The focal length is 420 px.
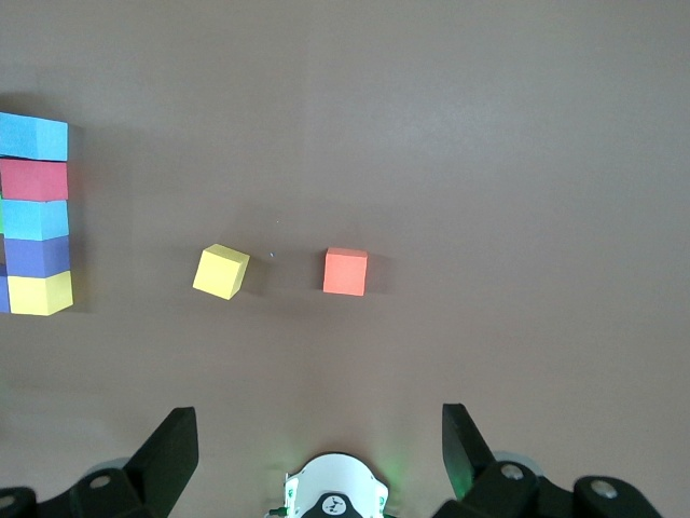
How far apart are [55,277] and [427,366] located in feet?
2.07

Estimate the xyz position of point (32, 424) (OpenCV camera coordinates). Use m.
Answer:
(-0.586, 0.305, 0.770)

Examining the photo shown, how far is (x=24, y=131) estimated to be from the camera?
598mm

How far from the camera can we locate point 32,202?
62.1 centimetres

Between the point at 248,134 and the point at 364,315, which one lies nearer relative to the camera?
the point at 248,134

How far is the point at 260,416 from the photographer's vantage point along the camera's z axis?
74.9cm

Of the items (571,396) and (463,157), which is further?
(571,396)

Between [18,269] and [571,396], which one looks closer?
[18,269]

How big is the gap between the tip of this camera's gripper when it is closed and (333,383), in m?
0.59

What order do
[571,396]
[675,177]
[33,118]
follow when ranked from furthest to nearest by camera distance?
[571,396] → [675,177] → [33,118]

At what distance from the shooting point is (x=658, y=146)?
2.060 feet

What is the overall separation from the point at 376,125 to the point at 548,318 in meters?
0.42

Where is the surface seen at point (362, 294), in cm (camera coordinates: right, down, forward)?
(2.3, 5.1, 63.7)

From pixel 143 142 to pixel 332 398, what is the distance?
528 mm

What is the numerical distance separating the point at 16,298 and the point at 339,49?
63.2 cm

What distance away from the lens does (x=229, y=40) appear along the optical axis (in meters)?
0.62

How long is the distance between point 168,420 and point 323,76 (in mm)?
588

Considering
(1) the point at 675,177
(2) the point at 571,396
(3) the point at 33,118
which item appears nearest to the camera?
(3) the point at 33,118

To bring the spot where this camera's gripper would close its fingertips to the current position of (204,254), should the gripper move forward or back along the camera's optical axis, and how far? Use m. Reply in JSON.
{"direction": "forward", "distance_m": 0.465}

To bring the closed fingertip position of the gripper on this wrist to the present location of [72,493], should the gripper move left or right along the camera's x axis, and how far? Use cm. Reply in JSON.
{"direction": "left", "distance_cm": 5.3}

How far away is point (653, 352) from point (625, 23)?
0.52 meters

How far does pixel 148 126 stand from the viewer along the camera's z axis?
651mm

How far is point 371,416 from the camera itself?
74.1cm

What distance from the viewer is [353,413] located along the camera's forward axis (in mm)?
741

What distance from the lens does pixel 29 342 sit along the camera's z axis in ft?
2.41

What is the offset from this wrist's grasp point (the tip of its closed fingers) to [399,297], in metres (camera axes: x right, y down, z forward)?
(0.097, 0.001, 0.530)

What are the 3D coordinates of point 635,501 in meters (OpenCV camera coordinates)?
(0.064, 0.053, 0.092)
